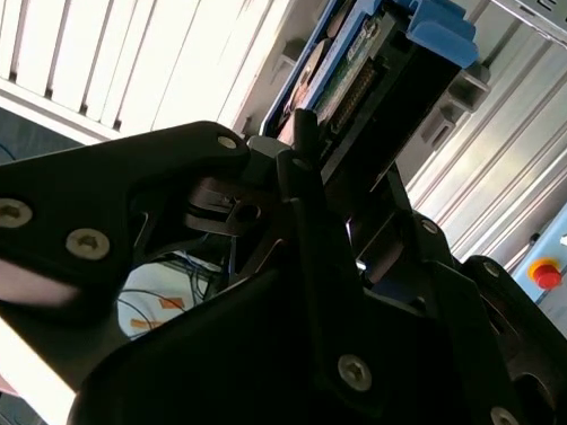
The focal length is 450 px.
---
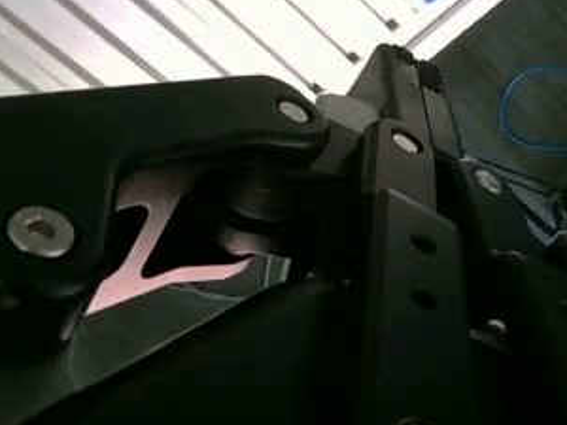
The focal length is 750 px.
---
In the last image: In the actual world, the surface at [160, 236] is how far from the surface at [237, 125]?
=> 2.0 cm
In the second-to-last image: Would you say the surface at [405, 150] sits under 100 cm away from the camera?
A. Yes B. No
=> A. Yes
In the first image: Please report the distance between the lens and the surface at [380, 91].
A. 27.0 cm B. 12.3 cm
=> B. 12.3 cm
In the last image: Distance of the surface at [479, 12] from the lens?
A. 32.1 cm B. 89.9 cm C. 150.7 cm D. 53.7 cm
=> D. 53.7 cm
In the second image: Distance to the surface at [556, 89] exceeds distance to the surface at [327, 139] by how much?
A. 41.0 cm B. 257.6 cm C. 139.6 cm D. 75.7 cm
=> C. 139.6 cm
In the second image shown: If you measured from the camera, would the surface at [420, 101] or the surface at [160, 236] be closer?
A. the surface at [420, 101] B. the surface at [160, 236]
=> B. the surface at [160, 236]
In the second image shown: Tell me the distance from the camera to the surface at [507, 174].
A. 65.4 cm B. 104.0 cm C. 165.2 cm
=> C. 165.2 cm
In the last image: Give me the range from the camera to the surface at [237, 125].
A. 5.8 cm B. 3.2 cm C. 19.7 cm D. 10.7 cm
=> D. 10.7 cm
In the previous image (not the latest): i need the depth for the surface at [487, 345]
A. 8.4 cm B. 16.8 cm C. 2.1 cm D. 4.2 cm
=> A. 8.4 cm
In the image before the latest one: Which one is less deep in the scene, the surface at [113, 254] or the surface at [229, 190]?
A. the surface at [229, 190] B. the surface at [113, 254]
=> B. the surface at [113, 254]
